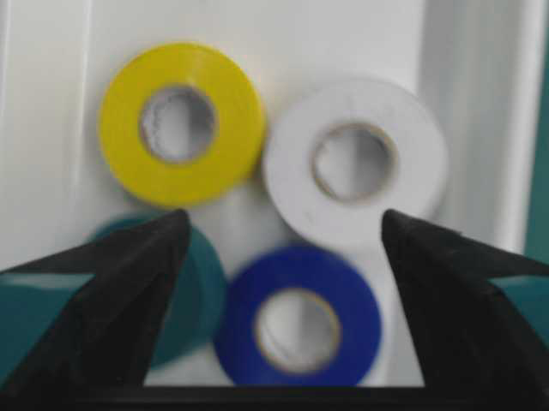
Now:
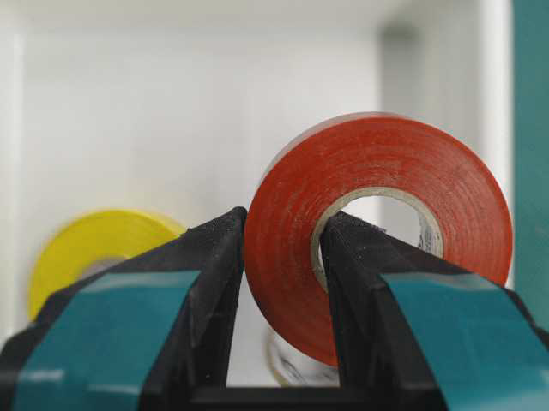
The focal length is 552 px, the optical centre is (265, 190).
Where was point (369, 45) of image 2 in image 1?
out of view
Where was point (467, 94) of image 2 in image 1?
out of view
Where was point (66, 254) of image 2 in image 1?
[139, 82]
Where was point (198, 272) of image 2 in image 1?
on the gripper
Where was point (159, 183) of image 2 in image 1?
[219, 31]
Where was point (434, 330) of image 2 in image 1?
on the gripper
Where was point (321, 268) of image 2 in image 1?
moved
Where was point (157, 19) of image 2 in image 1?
out of view
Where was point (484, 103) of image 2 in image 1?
out of view
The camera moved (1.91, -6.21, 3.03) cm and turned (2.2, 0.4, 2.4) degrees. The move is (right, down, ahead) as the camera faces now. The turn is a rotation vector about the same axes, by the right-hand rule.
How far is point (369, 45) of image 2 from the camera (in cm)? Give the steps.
In image 1: out of view, so can't triangulate
Depth ≈ 23.3 cm
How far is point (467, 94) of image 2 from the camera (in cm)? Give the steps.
In image 1: out of view, so can't triangulate
Depth ≈ 20.2 cm
